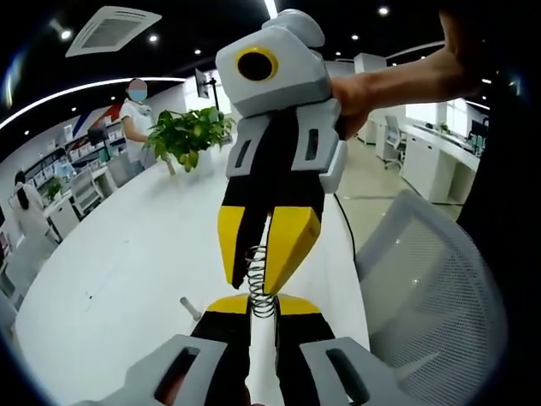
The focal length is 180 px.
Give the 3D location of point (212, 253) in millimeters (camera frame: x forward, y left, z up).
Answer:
(360, 123, -105)

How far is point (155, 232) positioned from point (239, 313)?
47.8 cm

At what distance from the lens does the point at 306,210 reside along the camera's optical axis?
8.5 cm

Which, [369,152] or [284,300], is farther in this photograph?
[369,152]

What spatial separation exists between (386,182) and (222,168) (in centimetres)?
236.5

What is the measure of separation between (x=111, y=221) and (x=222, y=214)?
29.01 inches

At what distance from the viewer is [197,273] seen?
0.312 m

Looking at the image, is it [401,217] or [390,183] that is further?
[390,183]

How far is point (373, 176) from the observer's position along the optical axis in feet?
8.022

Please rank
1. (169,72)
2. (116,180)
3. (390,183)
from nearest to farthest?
1. (116,180)
2. (390,183)
3. (169,72)

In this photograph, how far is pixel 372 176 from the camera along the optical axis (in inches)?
94.93

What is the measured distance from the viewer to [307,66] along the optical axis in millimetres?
88

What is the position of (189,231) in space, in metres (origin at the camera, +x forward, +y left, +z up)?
(0.428, 0.208, -0.072)

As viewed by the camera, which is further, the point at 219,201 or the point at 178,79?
the point at 178,79

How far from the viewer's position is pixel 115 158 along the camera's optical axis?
166.8cm

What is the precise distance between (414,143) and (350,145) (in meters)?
2.403

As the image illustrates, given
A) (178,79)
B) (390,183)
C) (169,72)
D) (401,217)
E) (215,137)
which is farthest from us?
(178,79)

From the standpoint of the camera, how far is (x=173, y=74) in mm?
4169

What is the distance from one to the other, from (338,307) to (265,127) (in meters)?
0.263

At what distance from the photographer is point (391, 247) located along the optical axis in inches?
9.77

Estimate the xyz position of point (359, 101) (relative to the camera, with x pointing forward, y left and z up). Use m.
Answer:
(0.143, -0.087, 0.101)

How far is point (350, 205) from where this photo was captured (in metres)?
1.848

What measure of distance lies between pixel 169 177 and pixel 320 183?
0.931 meters
